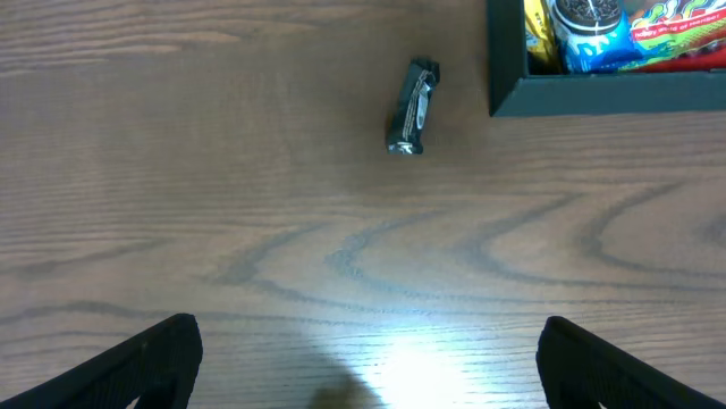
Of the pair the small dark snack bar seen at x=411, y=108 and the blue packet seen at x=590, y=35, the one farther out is the small dark snack bar.
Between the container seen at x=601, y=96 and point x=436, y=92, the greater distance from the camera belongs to point x=436, y=92.
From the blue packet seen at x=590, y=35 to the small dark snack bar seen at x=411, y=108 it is 13 cm.
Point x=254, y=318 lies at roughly 32 cm from the camera.
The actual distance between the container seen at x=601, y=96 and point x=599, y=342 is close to 24 cm.
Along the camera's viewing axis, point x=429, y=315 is 31 cm out.
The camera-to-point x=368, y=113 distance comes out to 33 cm.
